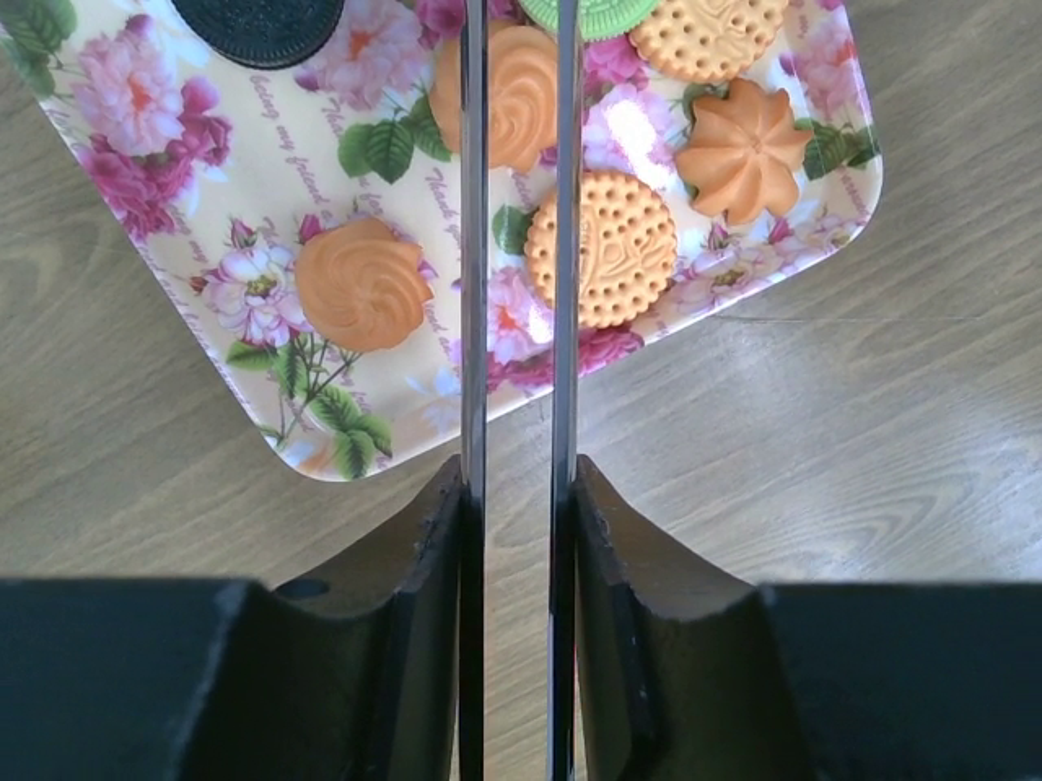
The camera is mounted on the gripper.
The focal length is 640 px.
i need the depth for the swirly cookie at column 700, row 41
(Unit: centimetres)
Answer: The swirly cookie at column 700, row 41 sits about 18.5 centimetres away.
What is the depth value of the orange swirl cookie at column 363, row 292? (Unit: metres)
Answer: It's roughly 0.193 metres from the lens.
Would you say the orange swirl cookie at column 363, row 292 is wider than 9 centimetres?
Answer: no
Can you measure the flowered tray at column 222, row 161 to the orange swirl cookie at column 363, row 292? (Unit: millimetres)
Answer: My estimate is 58 millimetres.
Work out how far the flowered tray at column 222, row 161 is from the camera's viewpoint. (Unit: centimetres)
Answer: Its depth is about 19.1 centimetres.
